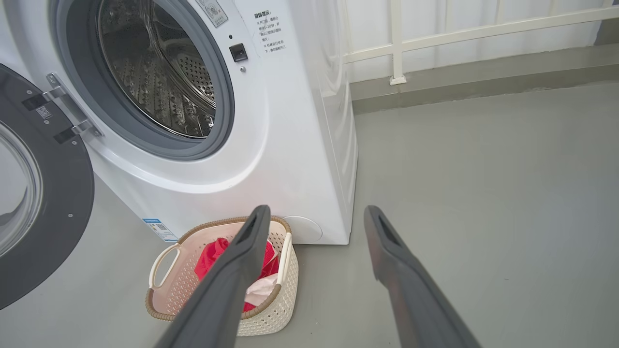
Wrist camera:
**Question:** Could you work out the distance between the white railing at x=435, y=39 and the spot at x=206, y=34?
**Answer:** ~114.8 cm

**Question:** what is distance of the spot at x=59, y=209 to the camera
**Answer:** ~46.4 cm

**Question:** How much is the distance from the spot at x=453, y=258 to the spot at x=369, y=100?
**Answer:** ~88.1 cm

**Question:** From where this photo was taken, how far away is the white railing at x=435, y=39?
**Answer:** ~109.2 cm

**Question:** Of the spot at x=125, y=326 and the spot at x=369, y=100, which is a longer way from the camera?
**Answer:** the spot at x=369, y=100

**Question:** I need to know if the spot at x=542, y=159 is closer than 30 cm to the camera. Write 1 for yes and 0 for no.
**Answer:** 0

